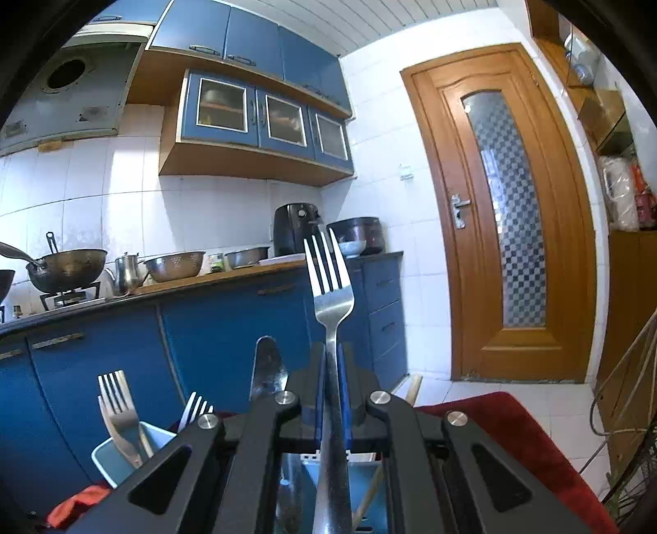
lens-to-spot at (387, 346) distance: 132.1 centimeters
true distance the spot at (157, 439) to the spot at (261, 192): 139.9 centimeters
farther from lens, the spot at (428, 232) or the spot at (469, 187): the spot at (428, 232)
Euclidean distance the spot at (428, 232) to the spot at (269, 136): 97.4 centimeters
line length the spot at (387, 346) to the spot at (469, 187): 96.7 centimeters
